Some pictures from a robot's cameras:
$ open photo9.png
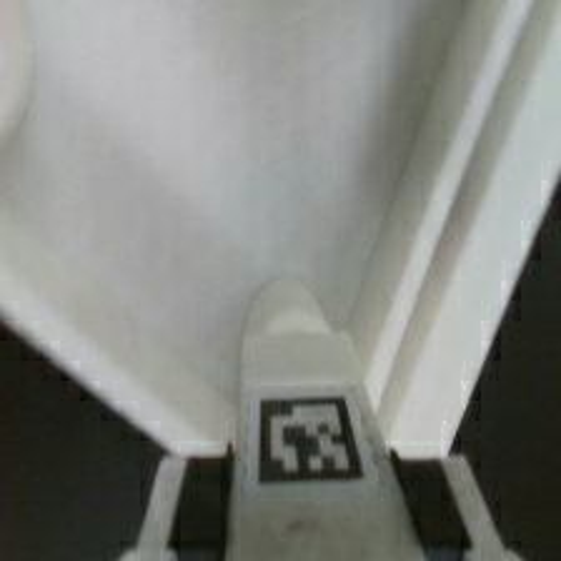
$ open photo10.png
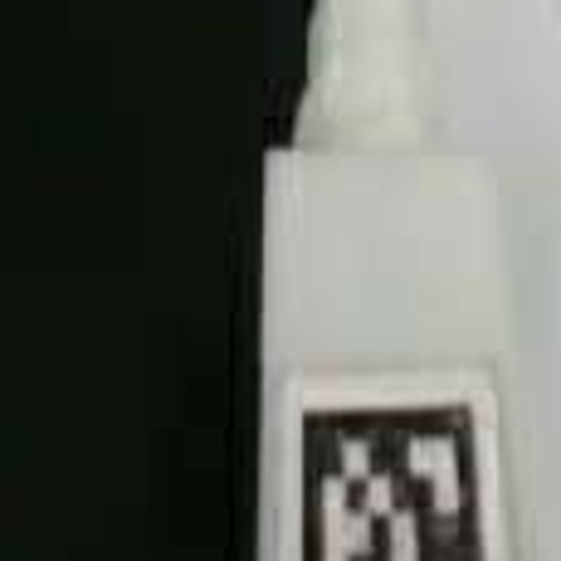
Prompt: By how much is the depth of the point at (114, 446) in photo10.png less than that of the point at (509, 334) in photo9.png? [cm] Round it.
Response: 2 cm

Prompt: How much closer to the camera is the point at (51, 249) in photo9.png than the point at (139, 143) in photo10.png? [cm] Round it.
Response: 3 cm

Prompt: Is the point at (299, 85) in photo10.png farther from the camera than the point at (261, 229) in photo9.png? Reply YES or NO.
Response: YES

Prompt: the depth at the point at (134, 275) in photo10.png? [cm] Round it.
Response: 16 cm

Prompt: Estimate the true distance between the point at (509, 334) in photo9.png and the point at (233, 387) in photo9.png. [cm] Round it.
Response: 11 cm

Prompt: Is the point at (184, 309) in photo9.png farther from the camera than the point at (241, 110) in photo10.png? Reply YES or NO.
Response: NO

